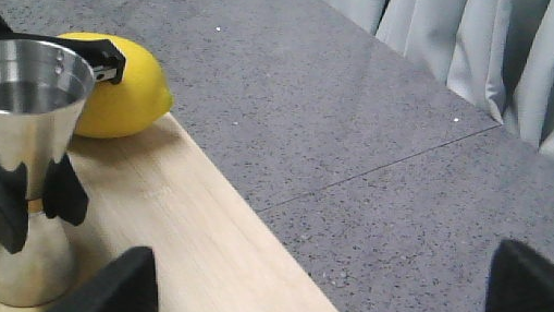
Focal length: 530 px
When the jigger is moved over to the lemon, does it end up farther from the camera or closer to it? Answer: farther
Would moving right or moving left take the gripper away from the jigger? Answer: right
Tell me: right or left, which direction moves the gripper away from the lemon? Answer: right
